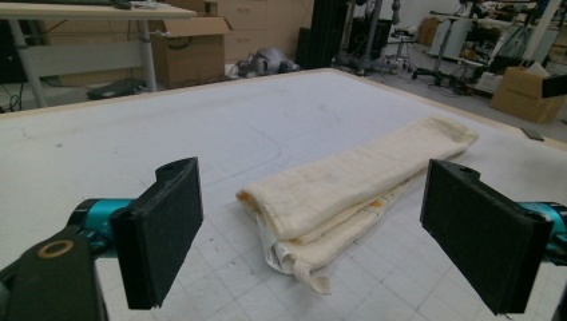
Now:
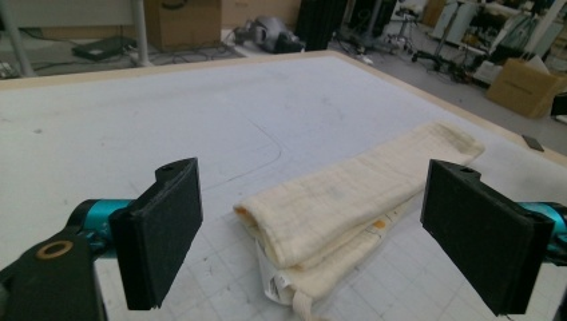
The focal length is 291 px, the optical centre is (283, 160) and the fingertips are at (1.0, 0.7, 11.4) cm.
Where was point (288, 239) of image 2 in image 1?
[287, 215]
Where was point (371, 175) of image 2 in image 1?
[365, 163]
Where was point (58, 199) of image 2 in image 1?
[77, 197]
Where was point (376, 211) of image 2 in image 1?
[371, 191]
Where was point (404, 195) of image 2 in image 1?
[398, 176]
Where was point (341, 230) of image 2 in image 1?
[338, 208]
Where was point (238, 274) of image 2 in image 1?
[242, 251]
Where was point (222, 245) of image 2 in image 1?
[227, 228]
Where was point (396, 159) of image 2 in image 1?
[390, 149]
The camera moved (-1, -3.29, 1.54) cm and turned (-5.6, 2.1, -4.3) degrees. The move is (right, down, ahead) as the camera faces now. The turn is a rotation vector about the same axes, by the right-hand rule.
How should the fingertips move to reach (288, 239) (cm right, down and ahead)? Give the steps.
Same point in image 1: (287, 215)
Lens distortion: small
With the camera's turn undone = (287, 215) rotated by (5.6, -2.1, 4.3) degrees = (273, 186)
Shift in y = 186 - 239 = -53 px
Pixels from centre = 186 - 160 = 26 px
Depth = (focal length * move down - pixels from centre * move ahead) / shift = (291 * (-3.29) - 26 * 1.54) / (-53) = (-957.39 - 40.04) / (-53) = -997.43 / (-53) = 18.8 cm
Right of the camera = (x - centre x) * depth / focal length = (288 - 283) * 18.8 / 291 = 0.3 cm
Down from the camera = (y - centre y) * depth / focal length = (239 - 160) * 18.8 / 291 = 5.1 cm
Offset = (right, down, depth) - fingertips = (0.3, 5.1, 18.8) - (1.0, 0.7, 11.4) = (-0.7, 4.4, 7.4) cm
Between the fingers? no
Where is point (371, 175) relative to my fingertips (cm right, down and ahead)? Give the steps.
Same point in image 1: (365, 163)
Lens distortion: small
With the camera's turn undone = (365, 163) rotated by (5.6, -2.1, 4.3) degrees = (354, 140)
Shift in y = 140 - 175 = -35 px
Pixels from centre = 140 - 160 = -20 px
Depth = (focal length * move down - pixels from centre * move ahead) / shift = (291 * (-3.29) - (-20) * 1.54) / (-35) = (-957.39 - (-30.8)) / (-35) = -926.59 / (-35) = 26.5 cm
Right of the camera = (x - centre x) * depth / focal length = (371 - 283) * 26.5 / 291 = 8.0 cm
Down from the camera = (y - centre y) * depth / focal length = (175 - 160) * 26.5 / 291 = 1.4 cm
Offset = (right, down, depth) - fingertips = (8.0, 1.4, 26.5) - (1.0, 0.7, 11.4) = (7.0, 0.7, 15.1) cm
Between the fingers? no
